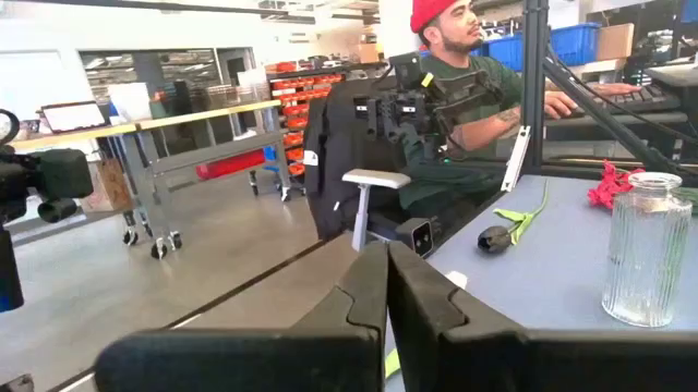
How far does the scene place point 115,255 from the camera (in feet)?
8.346

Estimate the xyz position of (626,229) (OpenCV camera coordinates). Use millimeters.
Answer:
(240, 28, 307)

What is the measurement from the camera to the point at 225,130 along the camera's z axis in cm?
304.1

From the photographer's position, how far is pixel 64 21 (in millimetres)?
3441

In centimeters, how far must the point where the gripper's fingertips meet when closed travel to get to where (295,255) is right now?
215.5

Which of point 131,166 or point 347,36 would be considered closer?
point 131,166

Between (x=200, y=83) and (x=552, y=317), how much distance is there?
4.555 m

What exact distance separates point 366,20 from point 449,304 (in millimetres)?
5190

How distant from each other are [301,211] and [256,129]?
1.094 m

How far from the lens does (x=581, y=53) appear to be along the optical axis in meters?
2.033

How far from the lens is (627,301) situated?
321 mm

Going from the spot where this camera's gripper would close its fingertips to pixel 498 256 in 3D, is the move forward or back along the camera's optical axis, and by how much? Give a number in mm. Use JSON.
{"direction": "forward", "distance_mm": 358}

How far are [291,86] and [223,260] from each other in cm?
217.3

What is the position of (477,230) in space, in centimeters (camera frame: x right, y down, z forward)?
(19.1, 5.0, 54.7)

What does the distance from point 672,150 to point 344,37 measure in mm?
4380

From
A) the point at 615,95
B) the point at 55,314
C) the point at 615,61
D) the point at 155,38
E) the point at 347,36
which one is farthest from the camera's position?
the point at 347,36

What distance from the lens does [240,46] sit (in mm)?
4327

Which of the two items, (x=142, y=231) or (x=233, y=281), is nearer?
(x=233, y=281)

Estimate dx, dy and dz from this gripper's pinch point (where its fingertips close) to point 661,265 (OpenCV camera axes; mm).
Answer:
(255, 40, 192)

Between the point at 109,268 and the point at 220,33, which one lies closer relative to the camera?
the point at 109,268

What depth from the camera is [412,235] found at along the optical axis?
458 mm

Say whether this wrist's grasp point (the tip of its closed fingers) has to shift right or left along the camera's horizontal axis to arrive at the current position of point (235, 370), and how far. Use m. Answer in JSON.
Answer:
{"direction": "left", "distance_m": 0.022}

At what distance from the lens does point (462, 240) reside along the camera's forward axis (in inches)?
20.59

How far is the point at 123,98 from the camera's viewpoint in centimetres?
208.4

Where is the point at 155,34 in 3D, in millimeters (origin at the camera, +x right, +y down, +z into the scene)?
(-2195, -1809, 3838)

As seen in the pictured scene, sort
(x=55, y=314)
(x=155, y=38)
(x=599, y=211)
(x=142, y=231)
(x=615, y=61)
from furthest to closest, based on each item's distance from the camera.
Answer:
1. (x=155, y=38)
2. (x=142, y=231)
3. (x=615, y=61)
4. (x=55, y=314)
5. (x=599, y=211)

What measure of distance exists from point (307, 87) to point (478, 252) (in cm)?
366.2
